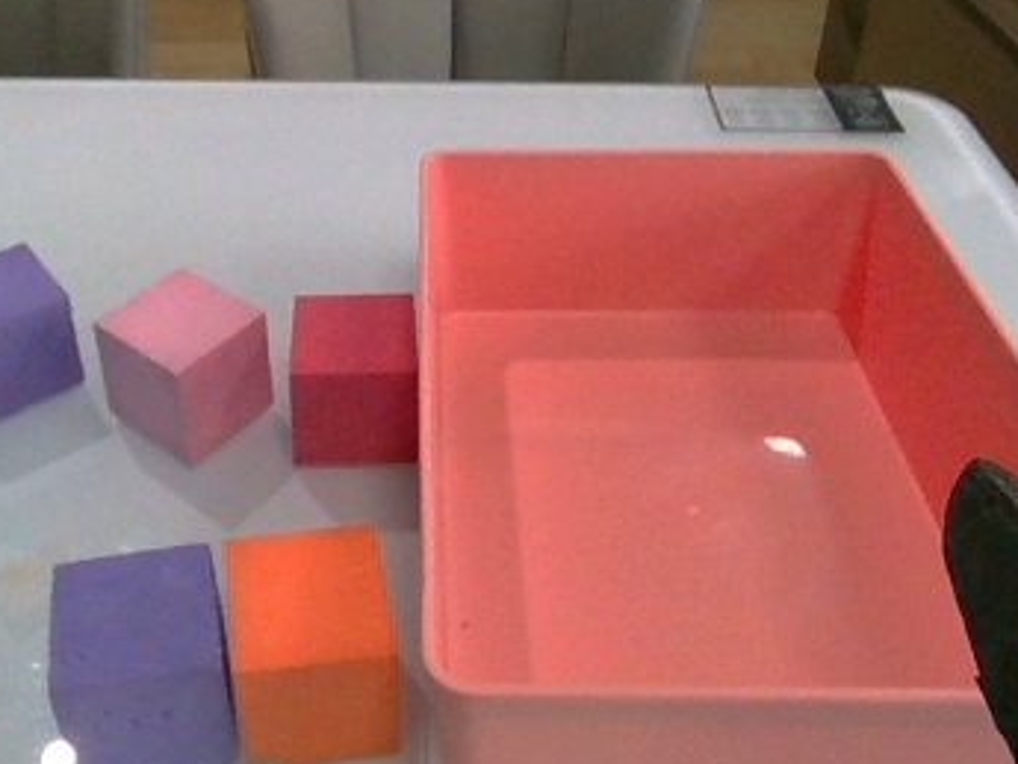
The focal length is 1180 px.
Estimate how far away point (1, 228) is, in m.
0.78
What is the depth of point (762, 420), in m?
0.60
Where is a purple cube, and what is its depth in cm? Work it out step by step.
Pixel: (137, 626)
Edges: (51, 676), (226, 654)
Span in pixels = sqrt((226 - 51)**2 + (676 - 654)**2) = 176 px
True span ~ 6.2 cm
Depth = focal length * true span / span in pixels = 1180 * 6.2 / 176 = 41.6 cm
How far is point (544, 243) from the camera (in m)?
0.65
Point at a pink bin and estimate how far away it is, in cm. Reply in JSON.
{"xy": [721, 376], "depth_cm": 62.9}
